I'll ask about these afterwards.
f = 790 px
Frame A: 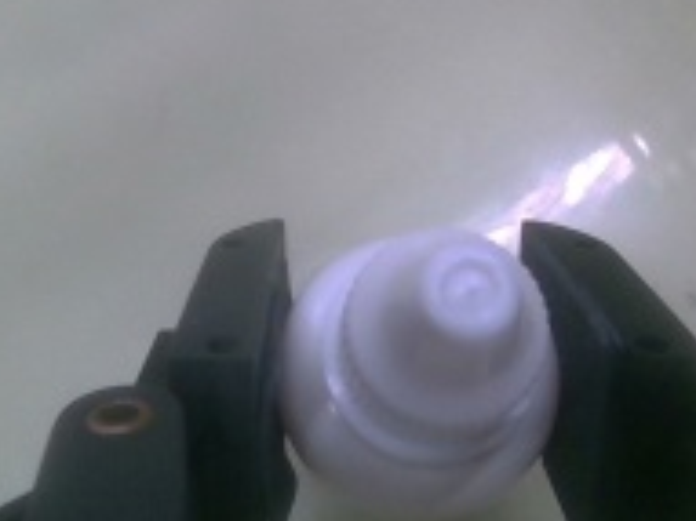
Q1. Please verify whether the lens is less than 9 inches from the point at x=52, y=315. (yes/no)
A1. Yes

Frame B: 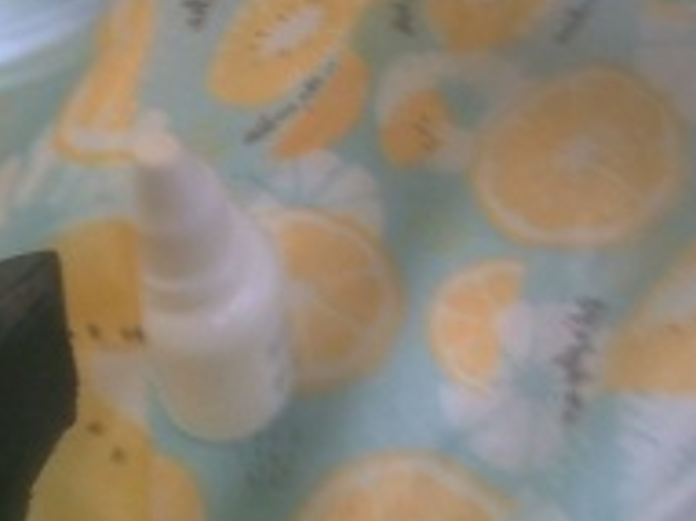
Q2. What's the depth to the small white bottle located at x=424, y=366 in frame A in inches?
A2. 2.8

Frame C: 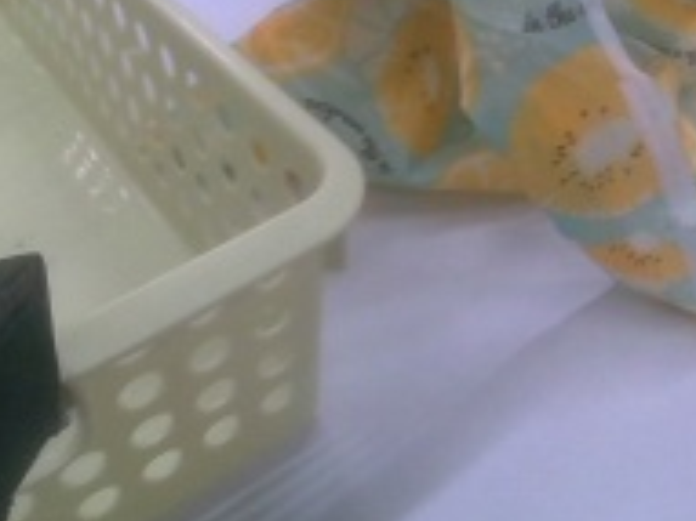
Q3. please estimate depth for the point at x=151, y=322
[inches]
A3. 5.0

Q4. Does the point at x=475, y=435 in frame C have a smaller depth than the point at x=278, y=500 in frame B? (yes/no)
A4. No

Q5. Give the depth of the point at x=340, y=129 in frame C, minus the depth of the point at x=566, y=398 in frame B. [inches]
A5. 2.7

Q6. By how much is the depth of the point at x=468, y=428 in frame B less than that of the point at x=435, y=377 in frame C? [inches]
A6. 1.9

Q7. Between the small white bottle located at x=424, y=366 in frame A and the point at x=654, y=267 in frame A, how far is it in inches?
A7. 3.3

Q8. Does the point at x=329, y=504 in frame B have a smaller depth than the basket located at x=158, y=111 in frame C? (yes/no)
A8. Yes

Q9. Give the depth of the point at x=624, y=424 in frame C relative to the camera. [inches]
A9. 8.3

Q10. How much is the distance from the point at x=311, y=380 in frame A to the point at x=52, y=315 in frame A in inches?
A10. 3.1

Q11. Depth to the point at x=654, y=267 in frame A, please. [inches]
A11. 5.6

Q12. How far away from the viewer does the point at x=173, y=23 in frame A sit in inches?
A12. 6.2

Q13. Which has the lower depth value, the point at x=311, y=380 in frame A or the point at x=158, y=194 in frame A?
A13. point at x=311, y=380 in frame A

